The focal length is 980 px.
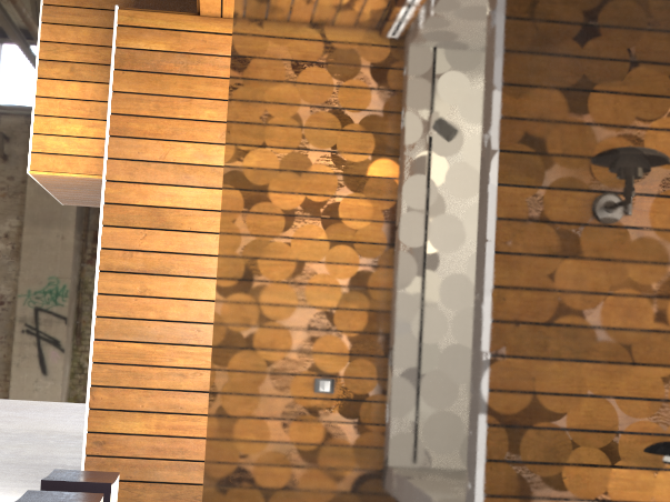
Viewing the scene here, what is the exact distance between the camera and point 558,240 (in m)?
1.39

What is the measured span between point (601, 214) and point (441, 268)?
0.79 ft

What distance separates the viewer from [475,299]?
1367 mm

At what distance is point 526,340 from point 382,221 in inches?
10.1

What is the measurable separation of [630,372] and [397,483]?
1.19ft

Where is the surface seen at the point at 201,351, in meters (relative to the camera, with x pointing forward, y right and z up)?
(5.73, -0.78, -0.59)

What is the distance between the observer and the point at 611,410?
1.37 m

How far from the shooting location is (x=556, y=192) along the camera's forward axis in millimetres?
1395

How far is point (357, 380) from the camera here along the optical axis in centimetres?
134

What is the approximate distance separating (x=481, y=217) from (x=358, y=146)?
0.65 feet

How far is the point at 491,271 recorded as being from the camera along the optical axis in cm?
137

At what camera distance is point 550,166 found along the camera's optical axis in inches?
55.0

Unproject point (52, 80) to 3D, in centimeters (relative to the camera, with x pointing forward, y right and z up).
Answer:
(695, -201, 121)

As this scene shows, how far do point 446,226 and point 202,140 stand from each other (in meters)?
4.62

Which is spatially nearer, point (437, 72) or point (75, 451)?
point (437, 72)

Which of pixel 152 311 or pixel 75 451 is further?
pixel 75 451

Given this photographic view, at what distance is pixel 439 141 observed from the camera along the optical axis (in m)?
1.38

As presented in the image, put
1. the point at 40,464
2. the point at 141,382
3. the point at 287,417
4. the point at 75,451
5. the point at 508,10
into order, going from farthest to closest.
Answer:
the point at 75,451, the point at 40,464, the point at 141,382, the point at 508,10, the point at 287,417

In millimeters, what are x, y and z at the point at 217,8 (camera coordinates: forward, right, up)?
(5780, -691, 1422)

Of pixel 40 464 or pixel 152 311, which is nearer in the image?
pixel 152 311

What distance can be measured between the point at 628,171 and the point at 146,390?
4617 millimetres

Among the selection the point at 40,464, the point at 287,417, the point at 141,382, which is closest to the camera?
the point at 287,417

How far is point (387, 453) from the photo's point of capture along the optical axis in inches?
52.4
